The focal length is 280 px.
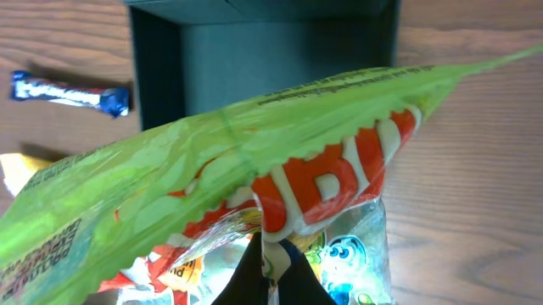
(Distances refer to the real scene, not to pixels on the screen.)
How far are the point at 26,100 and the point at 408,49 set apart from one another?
44.2cm

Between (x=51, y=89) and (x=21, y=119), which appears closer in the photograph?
(x=51, y=89)

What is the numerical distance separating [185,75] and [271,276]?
0.856 ft

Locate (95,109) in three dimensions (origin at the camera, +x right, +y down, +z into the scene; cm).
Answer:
(-20.6, -4.9, 32.4)

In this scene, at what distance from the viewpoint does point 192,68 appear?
28.3 centimetres

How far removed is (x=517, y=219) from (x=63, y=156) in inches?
20.09

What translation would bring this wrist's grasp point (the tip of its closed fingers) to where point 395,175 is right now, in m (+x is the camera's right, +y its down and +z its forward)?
(0.124, -0.011, 0.174)

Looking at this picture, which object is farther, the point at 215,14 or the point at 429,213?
the point at 429,213

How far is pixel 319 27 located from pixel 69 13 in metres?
0.27

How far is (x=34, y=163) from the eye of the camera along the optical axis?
34.0 centimetres

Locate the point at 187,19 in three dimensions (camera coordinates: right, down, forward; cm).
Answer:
(-7.3, -11.9, 24.8)

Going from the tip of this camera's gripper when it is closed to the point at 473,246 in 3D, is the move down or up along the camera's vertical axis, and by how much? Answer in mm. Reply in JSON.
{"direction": "down", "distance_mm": 59}

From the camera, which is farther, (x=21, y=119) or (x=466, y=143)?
(x=21, y=119)

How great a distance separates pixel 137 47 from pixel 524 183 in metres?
0.35

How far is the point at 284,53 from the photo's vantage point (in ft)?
0.85

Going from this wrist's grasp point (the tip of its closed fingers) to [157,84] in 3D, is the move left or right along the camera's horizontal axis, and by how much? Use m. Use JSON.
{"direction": "left", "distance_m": 0.099}

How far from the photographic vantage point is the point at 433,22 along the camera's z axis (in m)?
0.23

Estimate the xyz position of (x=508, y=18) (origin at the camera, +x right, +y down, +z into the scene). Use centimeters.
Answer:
(19.2, -10.7, 21.8)

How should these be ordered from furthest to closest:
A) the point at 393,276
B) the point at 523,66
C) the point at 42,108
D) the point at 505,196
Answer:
the point at 42,108 → the point at 393,276 → the point at 505,196 → the point at 523,66

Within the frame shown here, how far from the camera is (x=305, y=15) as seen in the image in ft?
0.77

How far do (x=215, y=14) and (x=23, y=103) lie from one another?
0.963ft

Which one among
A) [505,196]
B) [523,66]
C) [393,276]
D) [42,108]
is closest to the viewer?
[523,66]

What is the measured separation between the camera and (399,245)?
0.28 metres

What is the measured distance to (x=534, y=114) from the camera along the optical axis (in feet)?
0.76

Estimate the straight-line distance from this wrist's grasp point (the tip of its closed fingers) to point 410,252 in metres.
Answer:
0.25

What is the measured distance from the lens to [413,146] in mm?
258

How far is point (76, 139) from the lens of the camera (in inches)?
13.43
